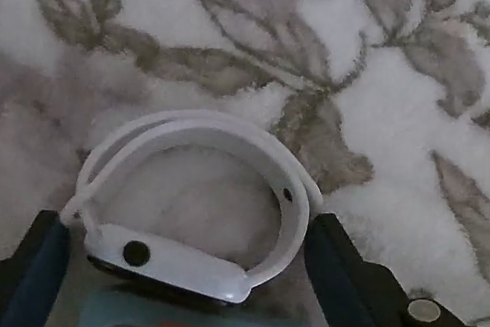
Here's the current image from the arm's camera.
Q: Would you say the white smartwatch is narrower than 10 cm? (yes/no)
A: yes
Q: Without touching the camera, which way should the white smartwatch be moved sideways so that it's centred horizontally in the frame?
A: right
